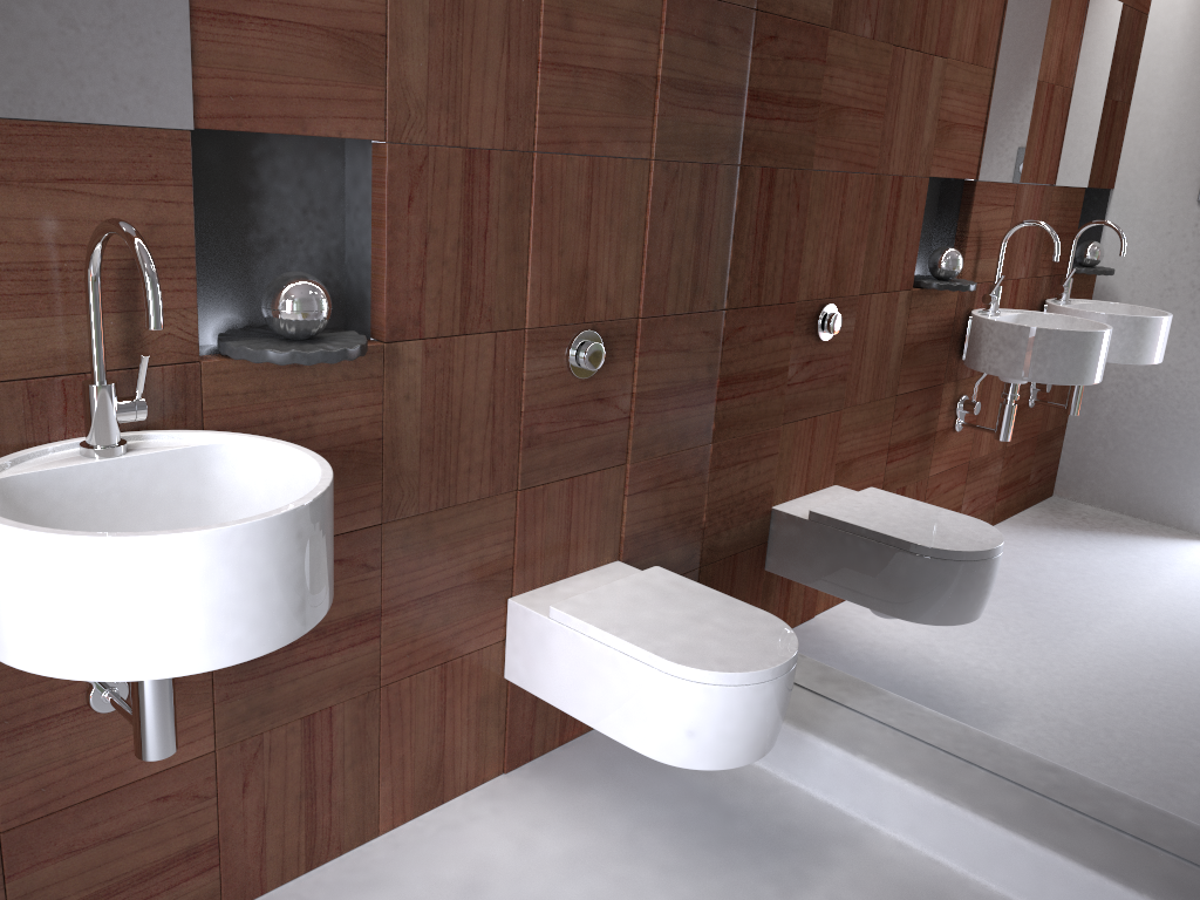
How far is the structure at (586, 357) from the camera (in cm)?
205.5
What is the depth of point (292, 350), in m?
1.583
